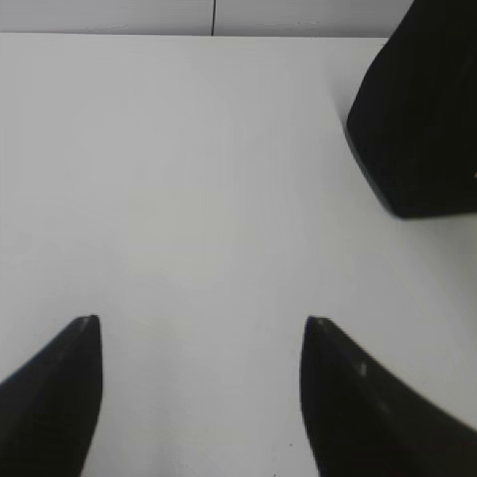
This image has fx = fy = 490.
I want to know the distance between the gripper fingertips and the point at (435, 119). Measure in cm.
31.6 centimeters.
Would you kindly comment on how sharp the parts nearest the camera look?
The parts nearest the camera, at the bottom, look blurry and out of focus.
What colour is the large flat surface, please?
Pale grey or white
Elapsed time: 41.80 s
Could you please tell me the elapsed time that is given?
The elapsed time is 41.80 s.
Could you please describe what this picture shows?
It shows a mostly empty, pale surface with a dark object at the upper right and two dark gripper fingers at the bottom corners.
